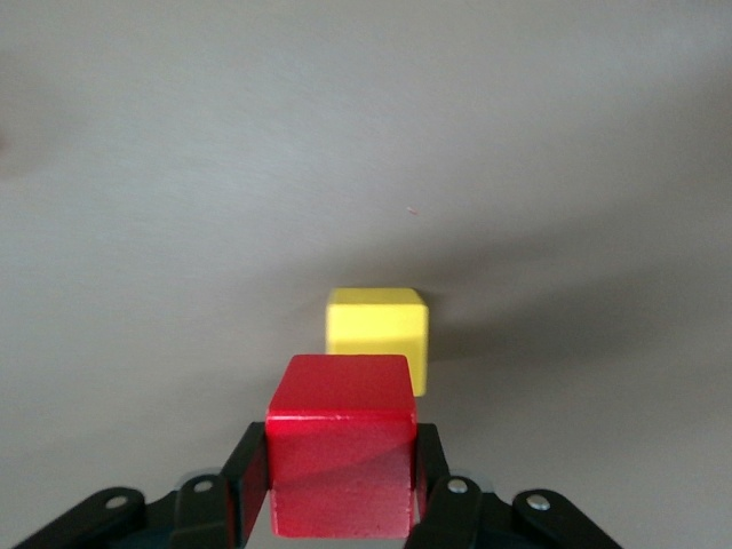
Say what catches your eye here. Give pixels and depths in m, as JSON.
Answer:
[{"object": "red cube", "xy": [341, 447], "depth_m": 0.144}, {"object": "yellow cube", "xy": [378, 334], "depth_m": 0.226}]

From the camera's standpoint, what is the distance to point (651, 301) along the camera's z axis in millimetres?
279

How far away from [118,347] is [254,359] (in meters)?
0.08

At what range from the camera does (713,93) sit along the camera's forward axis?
0.26 meters

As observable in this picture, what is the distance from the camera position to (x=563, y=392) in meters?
0.29

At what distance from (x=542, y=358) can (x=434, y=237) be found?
0.11 metres

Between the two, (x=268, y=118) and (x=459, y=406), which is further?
(x=459, y=406)

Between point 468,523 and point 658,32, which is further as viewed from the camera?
point 658,32

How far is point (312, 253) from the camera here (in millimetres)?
263

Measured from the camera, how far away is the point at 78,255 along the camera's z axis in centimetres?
25.7

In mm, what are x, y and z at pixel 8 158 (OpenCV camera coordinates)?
(-203, -68, 247)

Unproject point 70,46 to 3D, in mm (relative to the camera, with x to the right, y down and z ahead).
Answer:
(-162, -126, 238)

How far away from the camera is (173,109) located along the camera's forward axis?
9.69 inches

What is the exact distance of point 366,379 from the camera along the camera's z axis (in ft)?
0.55

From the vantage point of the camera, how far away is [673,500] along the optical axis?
11.96 inches

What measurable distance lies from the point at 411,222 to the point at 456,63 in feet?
0.30

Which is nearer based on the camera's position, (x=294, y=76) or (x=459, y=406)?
(x=294, y=76)

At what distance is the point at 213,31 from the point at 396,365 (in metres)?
0.20
